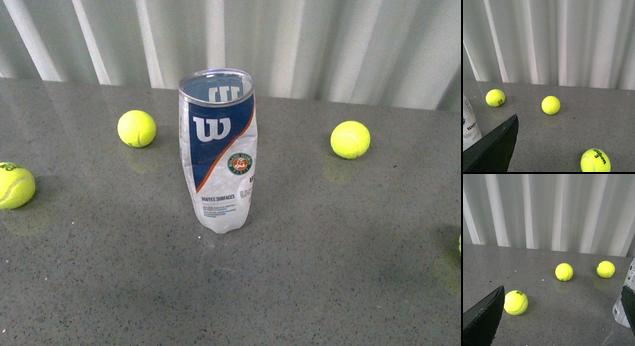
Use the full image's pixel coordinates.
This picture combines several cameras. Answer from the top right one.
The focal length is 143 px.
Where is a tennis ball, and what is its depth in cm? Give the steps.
Location: (595, 161)
Edges: (581, 160), (609, 160)
Apparent span = 609 − 581 = 28 px
Real span ≈ 6.4 cm
Distance from the camera = focal length × real span / apparent span = 143 × 6.4 / 28 = 32.7 cm
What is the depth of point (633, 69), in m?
0.662
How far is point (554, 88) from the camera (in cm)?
70.9
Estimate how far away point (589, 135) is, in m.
0.449
